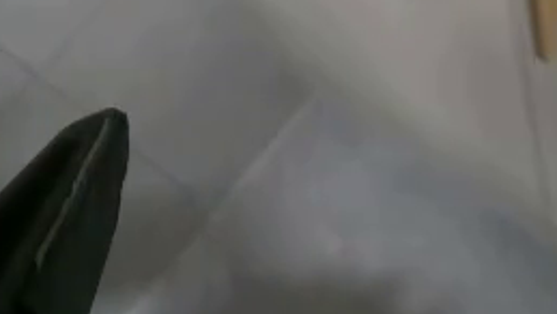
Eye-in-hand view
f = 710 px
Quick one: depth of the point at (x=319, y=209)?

It's roughly 101.3 cm from the lens.

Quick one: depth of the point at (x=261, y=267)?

It's roughly 103.8 cm from the lens.

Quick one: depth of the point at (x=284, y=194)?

It's roughly 104.9 cm from the lens.

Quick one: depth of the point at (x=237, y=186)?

It's roughly 107.7 cm from the lens.

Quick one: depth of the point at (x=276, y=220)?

It's roughly 104.4 cm from the lens.

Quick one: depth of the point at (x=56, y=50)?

It's roughly 76.1 cm from the lens.

